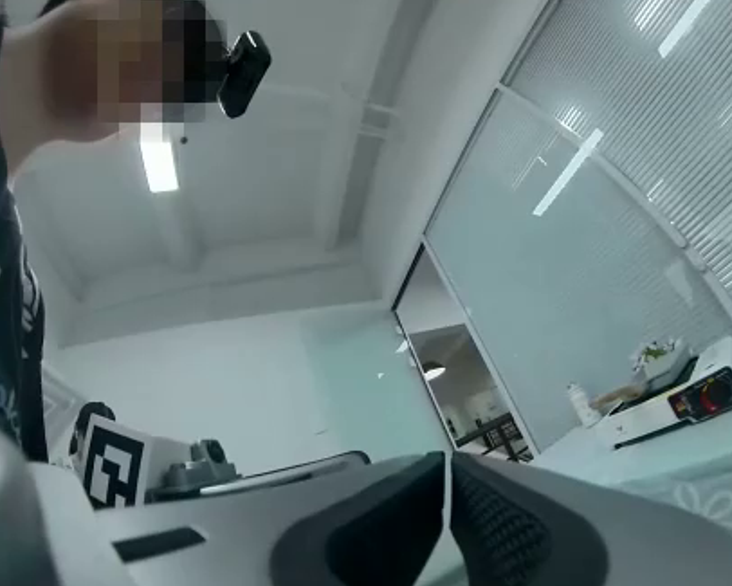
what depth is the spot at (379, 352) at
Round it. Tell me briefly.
2.4 m, roughly.
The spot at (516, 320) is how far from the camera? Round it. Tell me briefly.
Roughly 1.2 m.
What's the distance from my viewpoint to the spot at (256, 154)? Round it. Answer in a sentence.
It's about 2.4 m away.
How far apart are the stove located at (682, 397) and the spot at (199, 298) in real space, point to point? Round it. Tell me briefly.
Just about 3.3 m.
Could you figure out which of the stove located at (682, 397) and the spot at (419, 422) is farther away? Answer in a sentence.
The spot at (419, 422) is deeper.
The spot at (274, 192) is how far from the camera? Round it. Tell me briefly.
Depth: 2.7 m.
